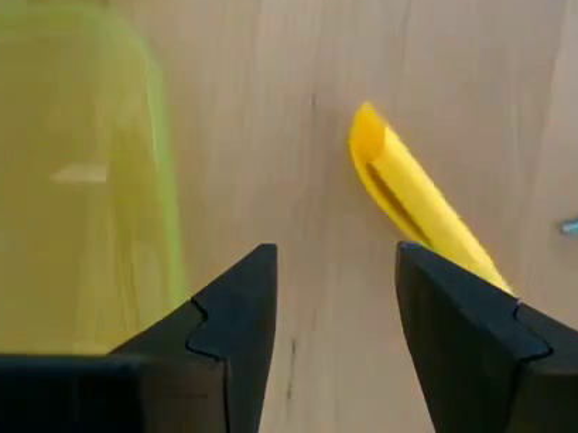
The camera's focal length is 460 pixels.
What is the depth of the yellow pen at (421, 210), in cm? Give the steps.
Physical size ≈ 1.7 cm
Edges: (398, 229), (442, 195)
Size in pixels = √((442 - 398)² + (229 - 195)²) = 56 px
Distance from the camera = focal length · physical size / size in pixels = 460 · 1.7 / 56 = 14.0 cm
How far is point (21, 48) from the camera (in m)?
0.148
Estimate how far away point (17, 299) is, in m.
0.158
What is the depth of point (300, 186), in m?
0.152
